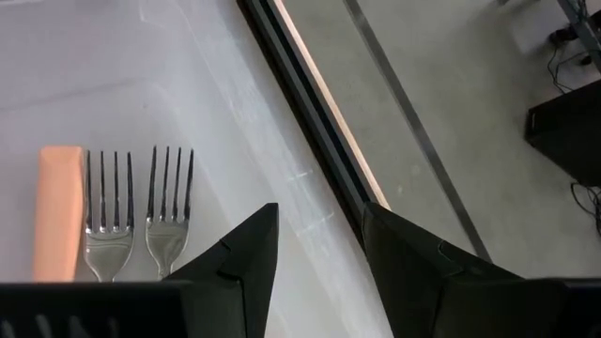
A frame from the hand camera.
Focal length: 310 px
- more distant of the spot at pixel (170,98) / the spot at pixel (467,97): The spot at pixel (467,97).
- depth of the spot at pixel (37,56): 17.9 cm.
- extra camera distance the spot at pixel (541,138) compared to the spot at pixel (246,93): 156.9 cm.
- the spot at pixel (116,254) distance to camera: 16.4 cm.
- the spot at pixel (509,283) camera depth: 4.4 cm.
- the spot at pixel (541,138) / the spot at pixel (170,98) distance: 220.5 cm.
